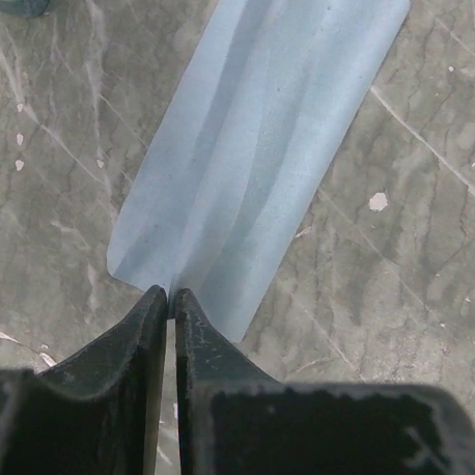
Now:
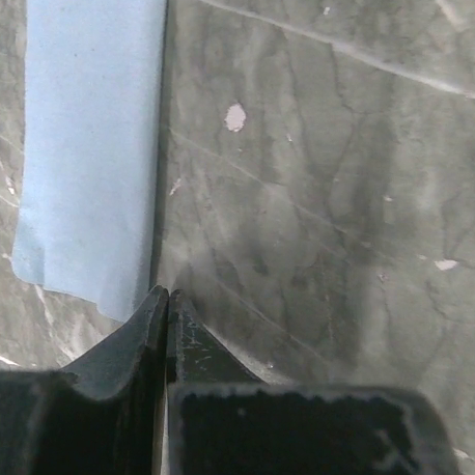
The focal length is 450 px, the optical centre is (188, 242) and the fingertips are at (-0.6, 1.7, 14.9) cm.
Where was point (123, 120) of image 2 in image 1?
[296, 166]
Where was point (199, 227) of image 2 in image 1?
[313, 271]
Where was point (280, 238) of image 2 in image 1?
[380, 301]
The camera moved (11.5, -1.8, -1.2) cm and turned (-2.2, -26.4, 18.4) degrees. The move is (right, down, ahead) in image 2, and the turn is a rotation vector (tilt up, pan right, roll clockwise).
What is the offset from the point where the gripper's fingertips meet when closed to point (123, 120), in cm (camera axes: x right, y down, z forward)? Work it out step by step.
Same point in image 1: (296, 166)
Lens distortion: small
Corrected for the turn = (296, 166) rotated by (2.2, 26.4, -18.4) degrees = (517, 50)
Disparity in x = 517 − 123 = 394 px
Pixels from centre = 517 − 188 = 329 px
Depth = (focal length × move right − pixels from centre × move ahead) ÷ disparity = (450 × 11.5 − 329 × (-1.2)) ÷ 394 = (5175 − (-394.8)) ÷ 394 = 5569.8 ÷ 394 = 14.1 cm
Right of the camera = (x − centre x) × depth ÷ focal length = (123 − 188) × 14.1 ÷ 450 = -2.0 cm
Down from the camera = (y − centre y) × depth ÷ focal length = (120 − 242) × 14.1 ÷ 450 = -3.8 cm
From the fingertips = (right, down, depth) − fingertips = (-2.0, -3.8, 14.1) − (-0.6, 1.7, 14.9) = (-1.4, -5.5, -0.8) cm
Between the fingers? no
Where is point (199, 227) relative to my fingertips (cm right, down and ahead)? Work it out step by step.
Same point in image 1: (313, 271)
Lens distortion: small
Corrected for the turn = (313, 271) rotated by (2.2, 26.4, -18.4) degrees = (589, 166)
Disparity in x = 589 − 199 = 390 px
Pixels from centre = 589 − 188 = 401 px
Depth = (focal length × move right − pixels from centre × move ahead) ÷ disparity = (450 × 11.5 − 401 × (-1.2)) ÷ 390 = (5175 − (-481.2)) ÷ 390 = 5656.2 ÷ 390 = 14.5 cm
Right of the camera = (x − centre x) × depth ÷ focal length = (199 − 188) × 14.5 ÷ 450 = 0.4 cm
Down from the camera = (y − centre y) × depth ÷ focal length = (227 − 242) × 14.5 ÷ 450 = -0.5 cm
From the fingertips = (right, down, depth) − fingertips = (0.4, -0.5, 14.5) − (-0.6, 1.7, 14.9) = (1.0, -2.2, -0.4) cm
Between the fingers? maybe
